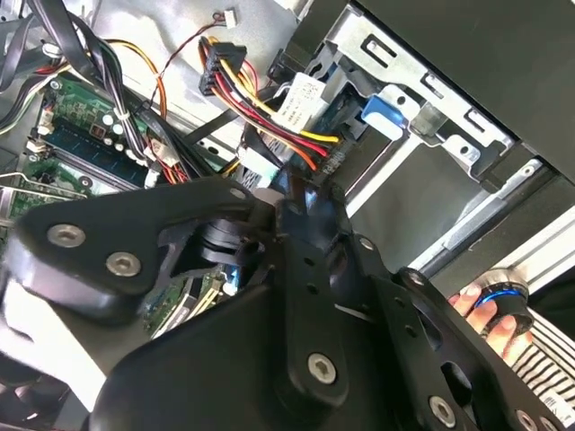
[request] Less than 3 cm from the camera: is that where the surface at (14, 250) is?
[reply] No
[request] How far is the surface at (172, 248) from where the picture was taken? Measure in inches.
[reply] 3.8 in
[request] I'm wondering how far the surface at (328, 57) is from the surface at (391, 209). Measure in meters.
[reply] 0.113 m
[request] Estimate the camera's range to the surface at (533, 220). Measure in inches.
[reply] 5.8 in
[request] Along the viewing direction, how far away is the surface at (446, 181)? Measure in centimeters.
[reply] 19.7 cm
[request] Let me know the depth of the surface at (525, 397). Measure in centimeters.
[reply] 8.3 cm
